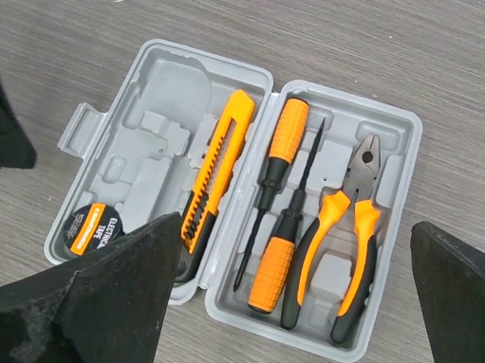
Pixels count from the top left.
Please find the distance between the ribbed orange handle at (289, 130) and the gripper's fingertips. Report lengths in centimetres.
=> 18.9
